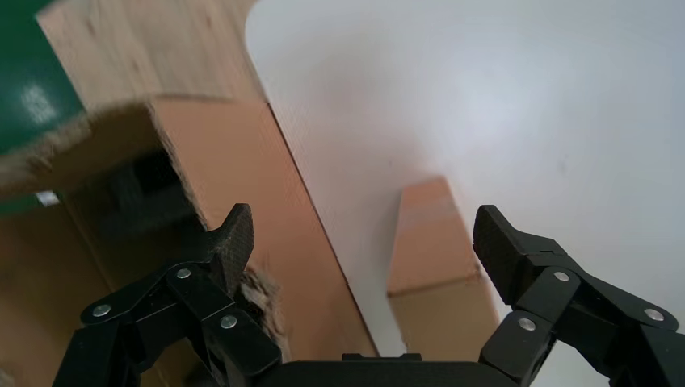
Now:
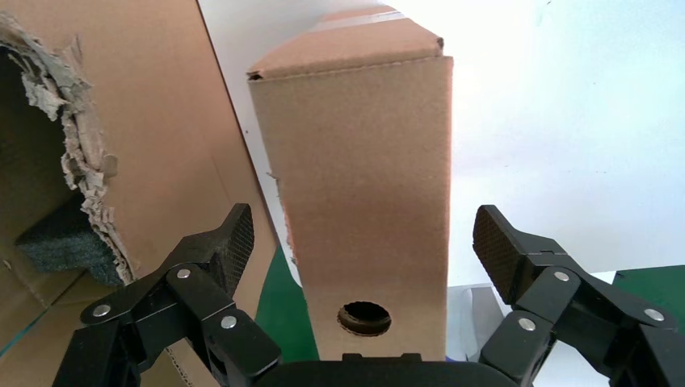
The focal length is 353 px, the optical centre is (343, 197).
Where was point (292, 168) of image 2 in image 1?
[413, 333]
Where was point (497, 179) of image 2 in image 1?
hidden
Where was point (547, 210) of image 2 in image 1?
hidden
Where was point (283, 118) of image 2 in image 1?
[406, 309]
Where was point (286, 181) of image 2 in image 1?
[411, 341]
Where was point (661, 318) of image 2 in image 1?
on the gripper
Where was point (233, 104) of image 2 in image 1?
[340, 258]
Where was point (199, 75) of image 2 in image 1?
[317, 246]
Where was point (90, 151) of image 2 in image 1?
[279, 324]
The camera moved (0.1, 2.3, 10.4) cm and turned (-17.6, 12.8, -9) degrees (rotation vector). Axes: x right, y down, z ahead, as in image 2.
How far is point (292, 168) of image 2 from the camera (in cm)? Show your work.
Same point in image 1: (413, 333)
Lens distortion: small
Corrected for the turn = (413, 333) rotated by (17.6, -12.8, 9) degrees = (319, 220)
Disparity in y = 220 - 168 = 52 px
Pixels from centre = 220 - 197 = 23 px
Depth = (focal length · move down - pixels from centre · move ahead) / disparity = (353 · 2.3 - 23 · 10.4) / 52 = (811.9 - 239.2) / 52 = 572.7 / 52 = 11.0 cm
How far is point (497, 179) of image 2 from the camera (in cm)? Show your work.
Same point in image 1: hidden, so can't triangulate
Depth by eye ≈ 38.5 cm
